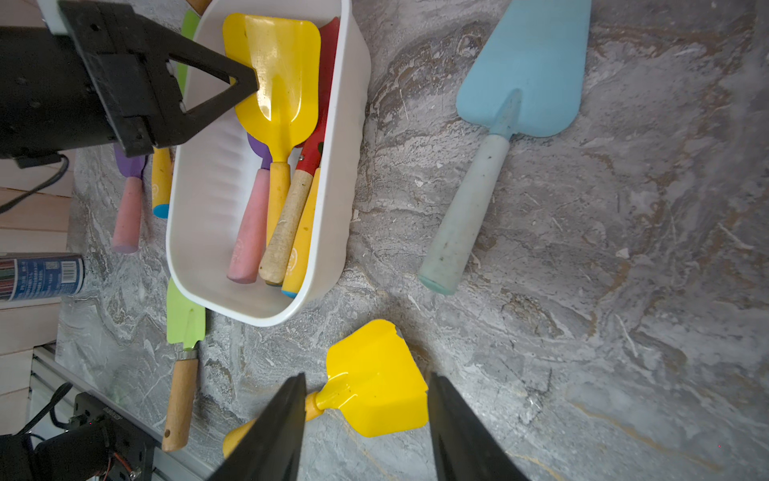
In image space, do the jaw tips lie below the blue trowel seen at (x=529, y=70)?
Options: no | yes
yes
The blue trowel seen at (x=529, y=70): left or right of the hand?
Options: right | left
right
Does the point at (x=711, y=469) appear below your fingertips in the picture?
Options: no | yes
yes
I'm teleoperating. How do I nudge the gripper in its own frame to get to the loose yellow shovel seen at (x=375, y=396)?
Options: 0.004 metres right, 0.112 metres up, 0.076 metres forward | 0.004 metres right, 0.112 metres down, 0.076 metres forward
0.004 metres right, 0.112 metres down, 0.076 metres forward
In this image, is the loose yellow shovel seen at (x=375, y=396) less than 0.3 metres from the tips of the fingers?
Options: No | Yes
Yes
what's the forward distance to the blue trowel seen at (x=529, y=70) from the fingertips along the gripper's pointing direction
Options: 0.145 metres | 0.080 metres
0.145 metres
